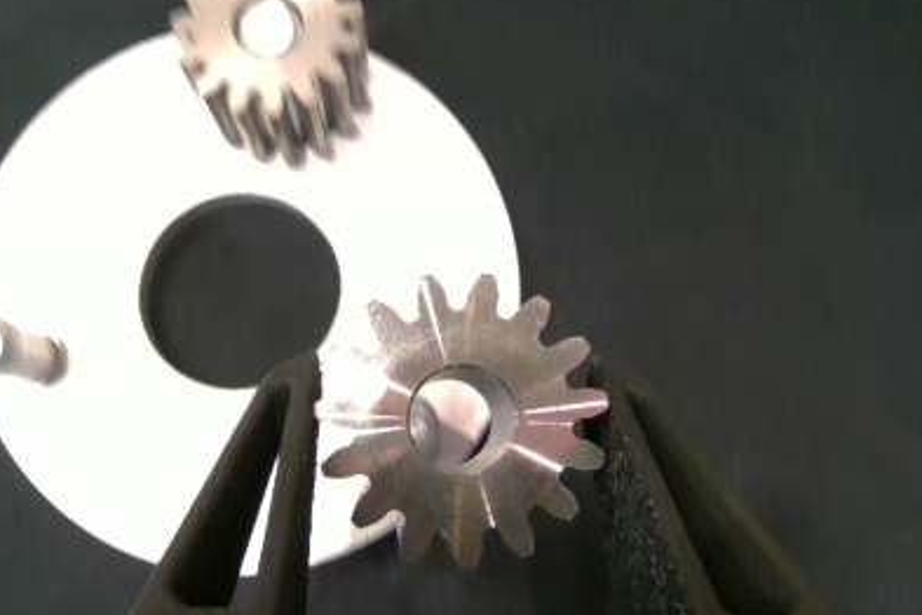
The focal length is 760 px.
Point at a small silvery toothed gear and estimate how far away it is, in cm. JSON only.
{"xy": [270, 38], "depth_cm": 16.4}
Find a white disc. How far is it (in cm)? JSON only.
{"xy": [118, 160], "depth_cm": 18.8}
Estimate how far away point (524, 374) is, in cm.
10.8
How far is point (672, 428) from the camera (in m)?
0.101
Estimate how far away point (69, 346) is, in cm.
18.5
